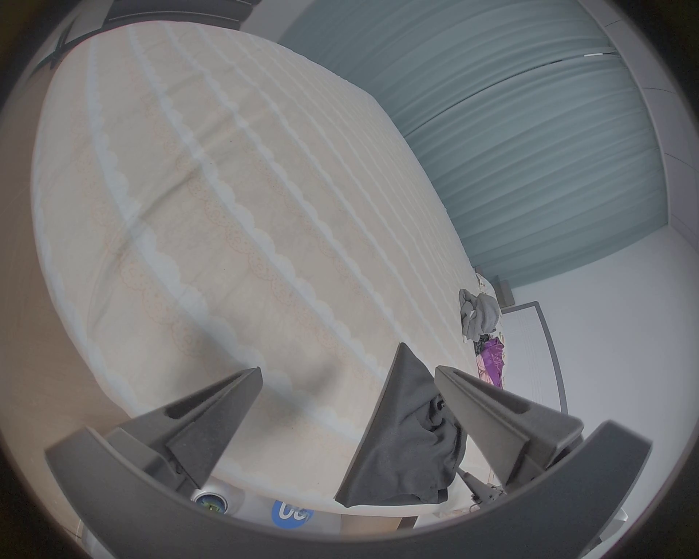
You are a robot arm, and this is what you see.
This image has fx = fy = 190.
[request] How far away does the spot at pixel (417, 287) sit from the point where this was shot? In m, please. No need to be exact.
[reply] Approximately 0.36m.
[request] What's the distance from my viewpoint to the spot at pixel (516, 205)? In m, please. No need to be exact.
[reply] Roughly 1.13m.
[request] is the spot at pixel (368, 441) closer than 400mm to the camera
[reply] Yes.
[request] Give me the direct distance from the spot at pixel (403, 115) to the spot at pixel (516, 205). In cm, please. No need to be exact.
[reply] Looks like 113cm.
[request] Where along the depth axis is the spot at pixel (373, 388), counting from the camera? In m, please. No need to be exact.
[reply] 0.20m from the camera.
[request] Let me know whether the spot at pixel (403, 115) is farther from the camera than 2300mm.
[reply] No.
